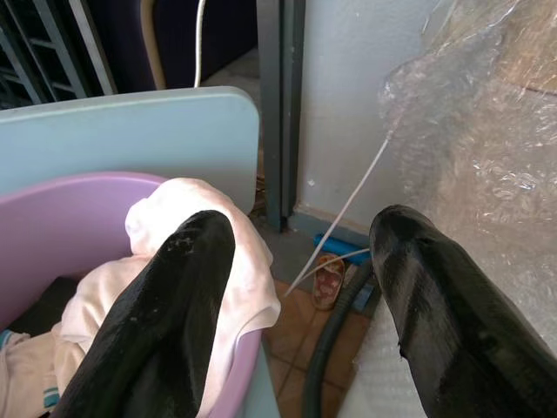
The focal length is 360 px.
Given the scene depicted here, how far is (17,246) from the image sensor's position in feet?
1.22

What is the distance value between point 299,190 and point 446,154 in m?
0.83

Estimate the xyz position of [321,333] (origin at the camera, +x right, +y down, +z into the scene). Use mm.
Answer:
(100, 316, 874)

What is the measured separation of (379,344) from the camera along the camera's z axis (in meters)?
0.30

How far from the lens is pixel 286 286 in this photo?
967 mm

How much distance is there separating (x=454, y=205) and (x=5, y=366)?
1.359 ft

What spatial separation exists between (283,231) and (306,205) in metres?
0.12

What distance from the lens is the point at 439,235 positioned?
0.264ft

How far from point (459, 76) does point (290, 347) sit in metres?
0.82

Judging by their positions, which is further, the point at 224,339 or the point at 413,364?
the point at 224,339

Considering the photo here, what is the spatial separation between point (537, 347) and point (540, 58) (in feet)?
0.38

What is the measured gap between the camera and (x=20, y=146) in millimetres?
375

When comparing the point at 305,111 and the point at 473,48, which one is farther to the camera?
the point at 305,111

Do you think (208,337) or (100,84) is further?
(100,84)

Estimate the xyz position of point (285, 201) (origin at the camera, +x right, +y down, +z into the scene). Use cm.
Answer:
(1.2, -1.5, 100.2)

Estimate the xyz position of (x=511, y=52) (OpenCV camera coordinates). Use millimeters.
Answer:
(87, -58, 133)

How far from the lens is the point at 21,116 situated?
364mm

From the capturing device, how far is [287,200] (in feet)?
3.29

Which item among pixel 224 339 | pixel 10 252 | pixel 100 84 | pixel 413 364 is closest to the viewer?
pixel 413 364

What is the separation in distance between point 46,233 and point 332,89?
0.62 m

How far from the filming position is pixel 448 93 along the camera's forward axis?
0.16 meters

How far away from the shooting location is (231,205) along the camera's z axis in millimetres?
331

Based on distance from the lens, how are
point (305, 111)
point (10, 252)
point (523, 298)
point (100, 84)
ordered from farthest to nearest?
point (100, 84), point (305, 111), point (10, 252), point (523, 298)
